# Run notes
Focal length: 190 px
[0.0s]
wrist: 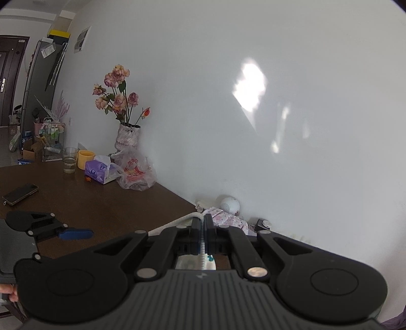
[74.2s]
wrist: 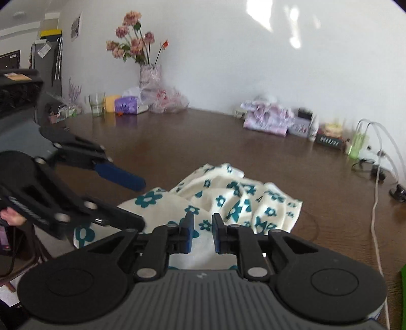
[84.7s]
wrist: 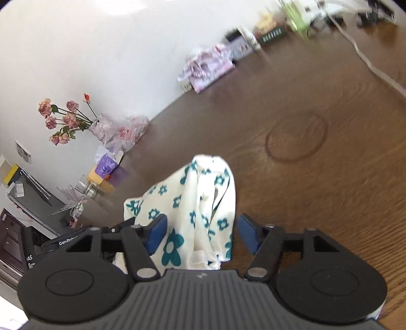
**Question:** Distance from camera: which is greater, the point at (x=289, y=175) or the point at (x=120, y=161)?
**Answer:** point at (x=120, y=161)

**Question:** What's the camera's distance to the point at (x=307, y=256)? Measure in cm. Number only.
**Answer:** 6.0

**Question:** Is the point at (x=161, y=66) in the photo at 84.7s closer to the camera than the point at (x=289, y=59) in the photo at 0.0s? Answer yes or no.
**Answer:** No.

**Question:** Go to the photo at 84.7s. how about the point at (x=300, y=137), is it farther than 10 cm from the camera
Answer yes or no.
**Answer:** Yes.

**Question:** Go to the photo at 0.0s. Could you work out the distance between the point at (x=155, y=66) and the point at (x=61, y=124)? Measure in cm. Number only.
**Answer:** 165.7

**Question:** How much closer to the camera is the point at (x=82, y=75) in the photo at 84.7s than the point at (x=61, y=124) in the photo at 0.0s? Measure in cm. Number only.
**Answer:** 98.8

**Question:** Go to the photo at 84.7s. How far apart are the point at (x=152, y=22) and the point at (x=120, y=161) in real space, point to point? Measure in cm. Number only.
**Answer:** 63.1

